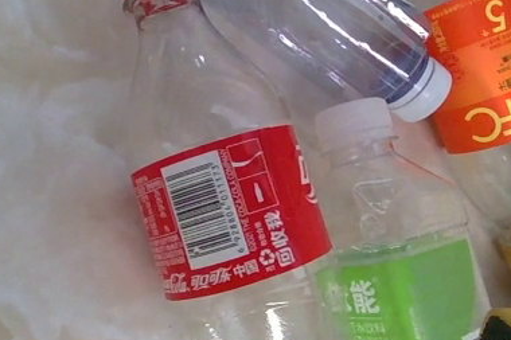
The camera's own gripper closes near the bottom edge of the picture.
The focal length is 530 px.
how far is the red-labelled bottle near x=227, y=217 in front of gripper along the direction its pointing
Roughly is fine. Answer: 7 centimetres.
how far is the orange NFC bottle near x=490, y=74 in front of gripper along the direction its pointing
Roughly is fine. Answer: 17 centimetres.
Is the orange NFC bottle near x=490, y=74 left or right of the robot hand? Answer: Right.
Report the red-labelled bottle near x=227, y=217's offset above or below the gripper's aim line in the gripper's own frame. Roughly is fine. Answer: Down: 2 centimetres.
